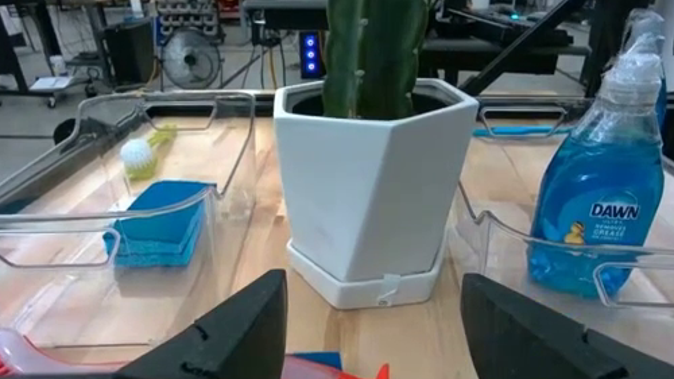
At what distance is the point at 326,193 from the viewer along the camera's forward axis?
290 millimetres

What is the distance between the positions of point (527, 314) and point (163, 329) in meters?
0.260

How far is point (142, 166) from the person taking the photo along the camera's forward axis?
1.678ft

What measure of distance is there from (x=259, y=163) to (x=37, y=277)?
25.7 centimetres

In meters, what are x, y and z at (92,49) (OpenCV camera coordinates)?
(-1.925, -1.100, 3.478)

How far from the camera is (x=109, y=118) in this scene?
1.937 ft

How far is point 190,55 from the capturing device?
10.489 ft

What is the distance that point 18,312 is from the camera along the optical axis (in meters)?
0.295

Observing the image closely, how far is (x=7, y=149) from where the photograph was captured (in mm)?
2447

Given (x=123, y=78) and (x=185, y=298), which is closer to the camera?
(x=185, y=298)

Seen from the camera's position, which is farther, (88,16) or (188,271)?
(88,16)

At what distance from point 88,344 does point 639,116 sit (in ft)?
1.251

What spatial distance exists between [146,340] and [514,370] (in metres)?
0.256

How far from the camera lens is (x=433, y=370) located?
10.64 inches

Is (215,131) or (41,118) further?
(41,118)

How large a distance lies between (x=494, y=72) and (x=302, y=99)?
43.8 cm

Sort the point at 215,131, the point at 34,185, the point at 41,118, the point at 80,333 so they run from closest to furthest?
the point at 80,333 → the point at 34,185 → the point at 215,131 → the point at 41,118

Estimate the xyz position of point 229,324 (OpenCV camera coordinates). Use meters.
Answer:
(-0.018, 0.023, 0.074)

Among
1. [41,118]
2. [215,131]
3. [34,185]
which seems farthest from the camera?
[41,118]

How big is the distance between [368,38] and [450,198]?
0.399 ft

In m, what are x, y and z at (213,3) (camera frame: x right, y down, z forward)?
(-0.978, -1.471, 3.531)

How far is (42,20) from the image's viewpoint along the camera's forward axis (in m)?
3.147

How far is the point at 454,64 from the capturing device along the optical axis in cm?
102.1
